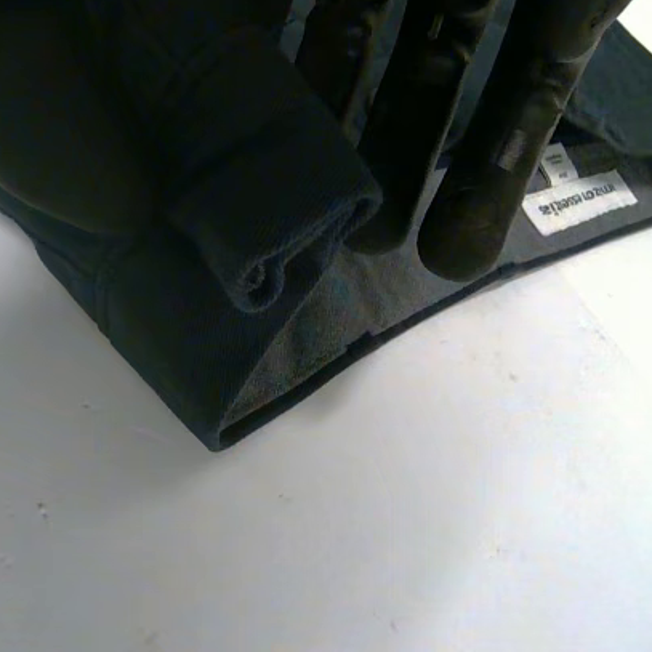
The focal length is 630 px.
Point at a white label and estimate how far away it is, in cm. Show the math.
Location: (579, 202)
Endpoints: (572, 181), (586, 221)
Apparent span = √((586 - 572)² + (221 - 181)²) = 42 px
Real span ≈ 1.7 cm
Distance from the camera = focal length × real span / apparent span = 630 × 1.7 / 42 = 25.5 cm
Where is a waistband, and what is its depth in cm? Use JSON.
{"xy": [396, 303], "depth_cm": 18.7}
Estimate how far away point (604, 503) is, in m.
0.19
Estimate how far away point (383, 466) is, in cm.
16.3
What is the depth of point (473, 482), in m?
0.17
